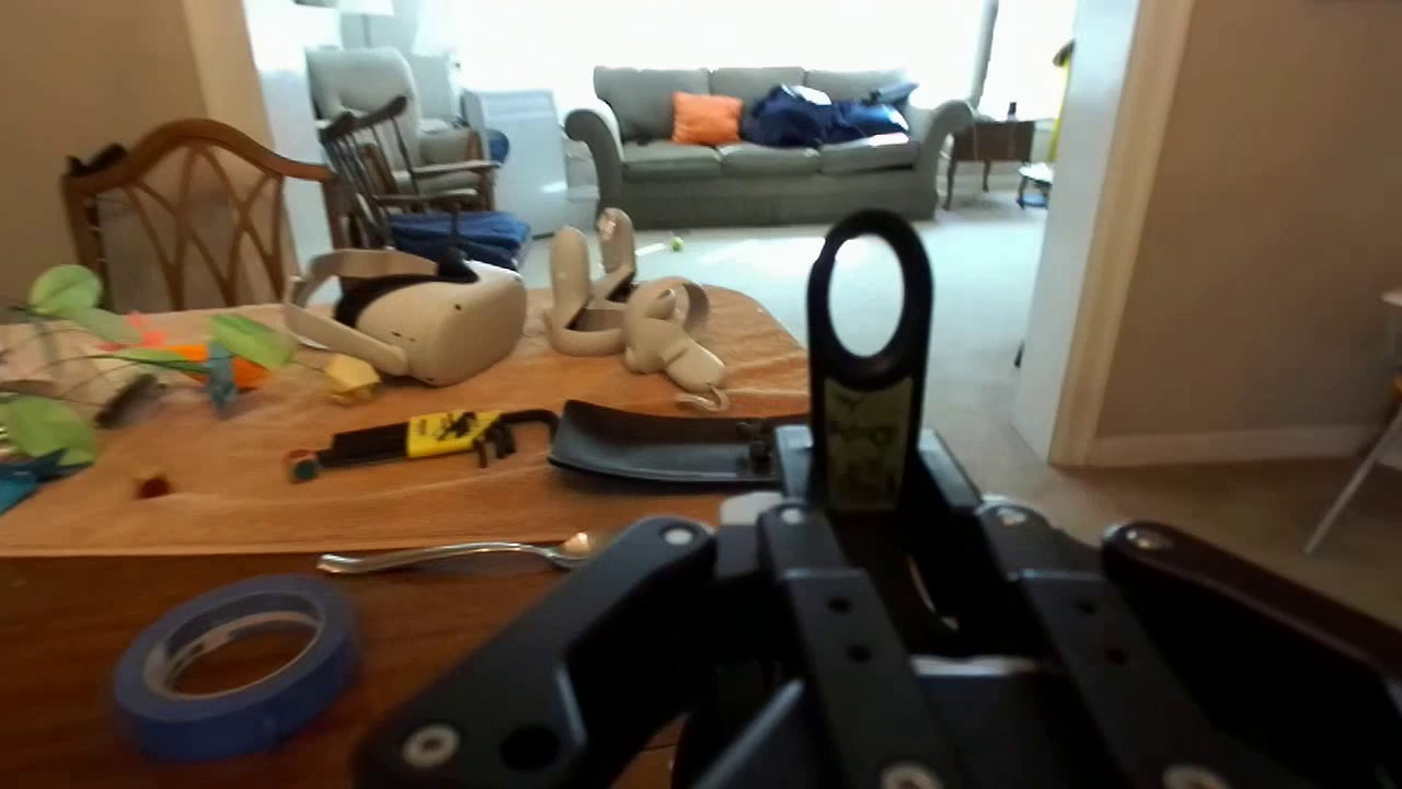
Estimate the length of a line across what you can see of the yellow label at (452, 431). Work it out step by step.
True span ≈ 6.3 cm
Edge pixels: (406, 438), (490, 427)
Apparent span = √((490 - 406)² + (438 - 427)²) = 85 px
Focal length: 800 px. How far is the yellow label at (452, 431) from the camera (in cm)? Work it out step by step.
Depth = focal length × true span / apparent span = 800 × 6.3 / 85 = 59.3 cm
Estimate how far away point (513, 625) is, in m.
0.100
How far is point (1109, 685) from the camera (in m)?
0.083
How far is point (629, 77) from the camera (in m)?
4.582
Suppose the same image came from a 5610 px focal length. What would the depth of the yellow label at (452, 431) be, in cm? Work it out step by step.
Depth = focal length × true span / apparent span = 5610 × 6.3 / 85 = 415.8 cm
